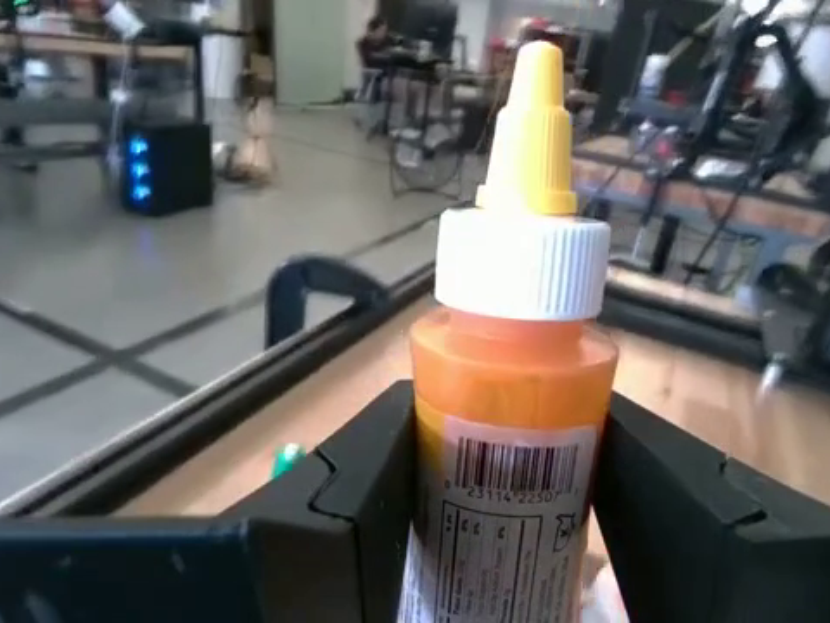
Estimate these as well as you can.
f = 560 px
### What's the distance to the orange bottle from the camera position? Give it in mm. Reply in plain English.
Relative to the camera, the orange bottle sits at a depth of 80 mm.

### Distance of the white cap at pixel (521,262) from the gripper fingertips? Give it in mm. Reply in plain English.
The distance from the fingertips to the white cap at pixel (521,262) is 40 mm.

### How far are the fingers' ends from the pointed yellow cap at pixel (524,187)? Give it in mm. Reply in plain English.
The distance separating the pointed yellow cap at pixel (524,187) from the fingertips is 46 mm.

